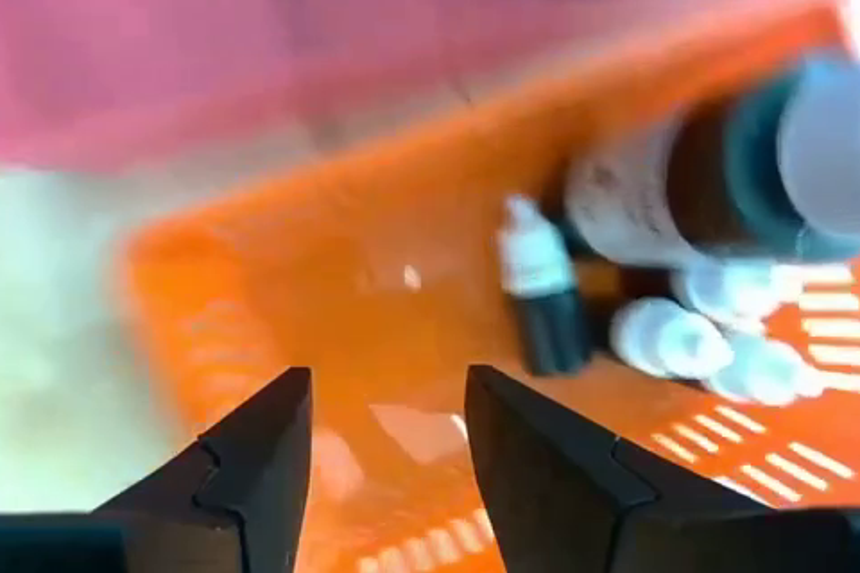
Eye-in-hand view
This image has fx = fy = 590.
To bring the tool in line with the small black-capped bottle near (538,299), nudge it right.
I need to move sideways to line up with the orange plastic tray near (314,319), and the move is 20mm to the left.
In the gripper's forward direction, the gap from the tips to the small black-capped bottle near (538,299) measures 47mm.
